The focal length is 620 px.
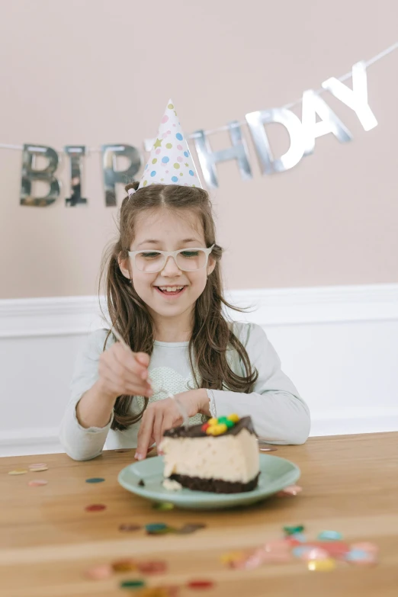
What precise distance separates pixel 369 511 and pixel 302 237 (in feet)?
5.23

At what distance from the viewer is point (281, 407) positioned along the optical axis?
47.9 inches

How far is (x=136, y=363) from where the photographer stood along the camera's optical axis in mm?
904

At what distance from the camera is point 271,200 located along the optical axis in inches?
86.5

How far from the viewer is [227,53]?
217 centimetres

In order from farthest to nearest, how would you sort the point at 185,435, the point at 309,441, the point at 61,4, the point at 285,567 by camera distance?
1. the point at 61,4
2. the point at 309,441
3. the point at 185,435
4. the point at 285,567

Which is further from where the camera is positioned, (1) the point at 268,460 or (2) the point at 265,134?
(2) the point at 265,134

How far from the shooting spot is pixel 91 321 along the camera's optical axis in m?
2.10

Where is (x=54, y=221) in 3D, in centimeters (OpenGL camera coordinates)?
(-48, 26, -209)

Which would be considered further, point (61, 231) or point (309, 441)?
point (61, 231)

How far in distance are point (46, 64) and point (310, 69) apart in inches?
35.9

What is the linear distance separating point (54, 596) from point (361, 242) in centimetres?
194

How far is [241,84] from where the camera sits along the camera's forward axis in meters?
2.17

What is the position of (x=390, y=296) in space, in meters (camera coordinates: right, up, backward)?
(0.69, 0.01, -2.25)

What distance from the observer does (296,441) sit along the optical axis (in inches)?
46.1

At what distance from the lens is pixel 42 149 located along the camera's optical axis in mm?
2059

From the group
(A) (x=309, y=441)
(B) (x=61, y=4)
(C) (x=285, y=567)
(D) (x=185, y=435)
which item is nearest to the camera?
(C) (x=285, y=567)

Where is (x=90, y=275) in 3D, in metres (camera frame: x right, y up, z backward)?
(-0.37, 0.08, -2.11)

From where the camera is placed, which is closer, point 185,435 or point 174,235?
point 185,435

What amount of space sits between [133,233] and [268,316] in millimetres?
904

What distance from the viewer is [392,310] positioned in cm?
225

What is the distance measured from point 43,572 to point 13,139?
1.76 meters

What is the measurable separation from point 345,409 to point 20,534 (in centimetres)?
174
